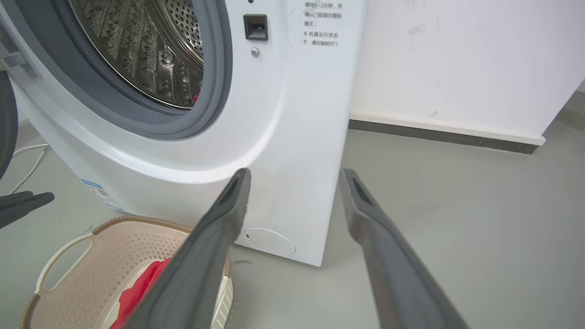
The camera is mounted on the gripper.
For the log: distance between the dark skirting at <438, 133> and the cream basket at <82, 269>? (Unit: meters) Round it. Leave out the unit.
1.08
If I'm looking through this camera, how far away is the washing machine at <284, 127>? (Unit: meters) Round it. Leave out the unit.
0.26
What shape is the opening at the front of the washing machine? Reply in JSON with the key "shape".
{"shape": "round"}
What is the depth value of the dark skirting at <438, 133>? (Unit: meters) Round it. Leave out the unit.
0.82
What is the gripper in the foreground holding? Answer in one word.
Nothing
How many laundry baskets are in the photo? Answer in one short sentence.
There is one laundry basket.
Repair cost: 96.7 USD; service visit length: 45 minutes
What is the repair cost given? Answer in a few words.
96.7 USD
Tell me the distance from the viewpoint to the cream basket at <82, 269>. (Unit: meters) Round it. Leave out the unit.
0.40
